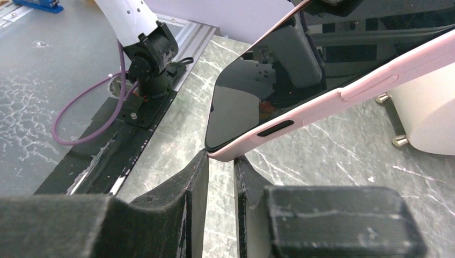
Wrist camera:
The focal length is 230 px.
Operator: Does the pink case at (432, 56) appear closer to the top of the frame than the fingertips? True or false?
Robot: True.
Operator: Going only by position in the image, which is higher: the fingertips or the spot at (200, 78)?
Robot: The spot at (200, 78).
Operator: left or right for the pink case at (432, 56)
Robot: Right for the pink case.
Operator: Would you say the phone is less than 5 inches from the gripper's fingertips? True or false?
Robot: True
